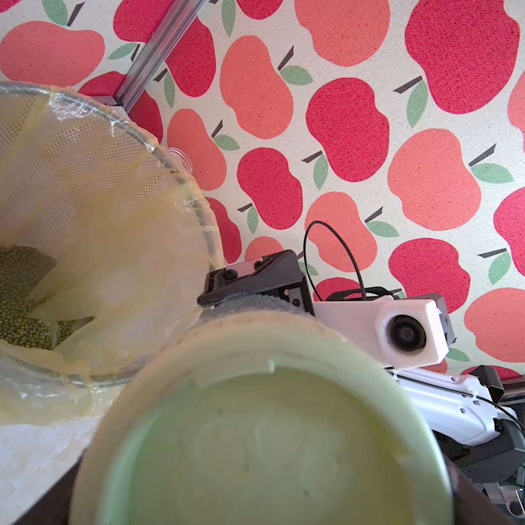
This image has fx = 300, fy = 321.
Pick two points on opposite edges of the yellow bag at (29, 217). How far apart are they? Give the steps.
Physical size ≈ 23.1 cm
Edge pixels: (29, 84), (29, 423)
Size in pixels = 423 - 84 = 339 px
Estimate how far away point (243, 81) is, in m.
0.633
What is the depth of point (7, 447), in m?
0.343
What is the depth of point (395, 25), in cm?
50.5
